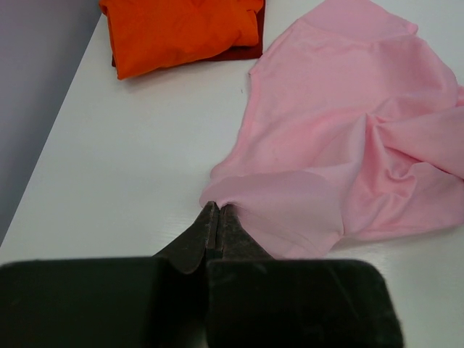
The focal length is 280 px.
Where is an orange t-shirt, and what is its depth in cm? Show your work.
Pixel: (155, 34)
Opposite edges: (110, 39), (258, 39)
Span in pixels = 258 - 110 = 148 px
Actual span ~ 22.1 cm
Distance = focal length * actual span / span in pixels = 280 * 22.1 / 148 = 41.8 cm
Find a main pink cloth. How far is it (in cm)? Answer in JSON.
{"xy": [349, 150], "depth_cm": 35.7}
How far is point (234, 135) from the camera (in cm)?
40.9
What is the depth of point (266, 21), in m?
0.487
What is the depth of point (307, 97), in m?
0.422
